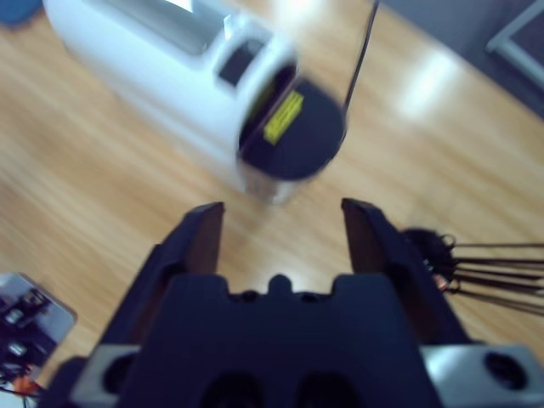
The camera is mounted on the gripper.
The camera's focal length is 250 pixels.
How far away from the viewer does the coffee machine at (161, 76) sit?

18.7 cm

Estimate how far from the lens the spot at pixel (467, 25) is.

131.4 cm

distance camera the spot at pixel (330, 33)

42.3 cm

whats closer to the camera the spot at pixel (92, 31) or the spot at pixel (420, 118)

The spot at pixel (92, 31)

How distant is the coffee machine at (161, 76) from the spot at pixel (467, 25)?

182.7 cm

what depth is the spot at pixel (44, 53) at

38.0 cm

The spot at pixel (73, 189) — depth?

36.1 cm

